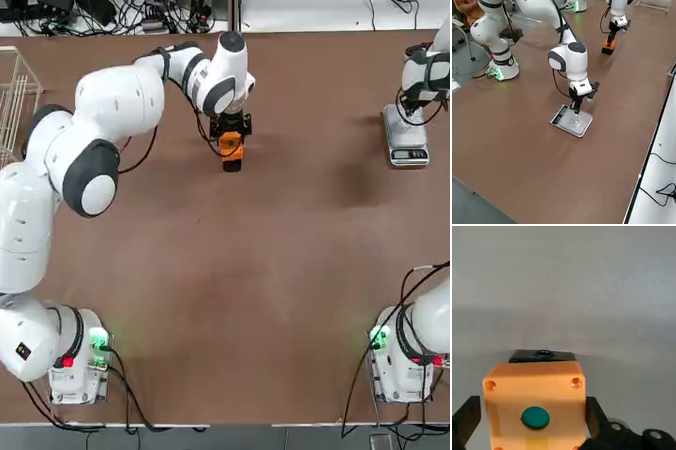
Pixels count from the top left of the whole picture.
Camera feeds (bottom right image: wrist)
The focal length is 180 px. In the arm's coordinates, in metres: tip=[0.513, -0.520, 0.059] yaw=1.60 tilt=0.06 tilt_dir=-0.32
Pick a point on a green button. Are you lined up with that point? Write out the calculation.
Green button: at (535, 417)
Going straight down, the gripper lands at: (534, 399)
Gap right in the picture ≈ 0.003 m
Gap up in the picture ≈ -0.003 m
Picture right, in the arm's axes = (cos(yaw), sin(yaw)) = (cos(1.60), sin(1.60)) = (-0.029, 1.000)
Picture up, in the arm's axes = (-sin(yaw), cos(yaw)) = (-1.000, -0.029)
Move = gap right · picture right + gap up · picture up = 0.003 · (-0.029, 1.000) + (-0.003) · (-1.000, -0.029) = (0.003, 0.003) m
New position = tip + move = (0.513, -0.520) + (0.003, 0.003) = (0.516, -0.517) m
Distance to move = √(0.003² + 0.003²) = 0.004 m
Lined up (within 0.02 m)? 0.004 < 0.02, so yes
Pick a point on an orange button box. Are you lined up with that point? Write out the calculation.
Orange button box: at (535, 405)
Going straight down, the gripper lands at: (534, 399)
Gap right in the picture ≈ 0.003 m
Gap up in the picture ≈ 0.007 m (measured in the arm's xy plane; from this camera angle, the point appears below the landing spot)
Picture right, in the arm's axes = (cos(yaw), sin(yaw)) = (cos(1.60), sin(1.60)) = (-0.029, 1.000)
Picture up, in the arm's axes = (-sin(yaw), cos(yaw)) = (-1.000, -0.029)
Move = gap right · picture right + gap up · picture up = 0.003 · (-0.029, 1.000) + 0.007 · (-1.000, -0.029) = (-0.007, 0.003) m
New position = tip + move = (0.513, -0.520) + (-0.007, 0.003) = (0.506, -0.517) m
Distance to move = √((-0.007)² + 0.003²) = 0.008 m
Lined up (within 0.02 m)? 0.008 < 0.02, so yes
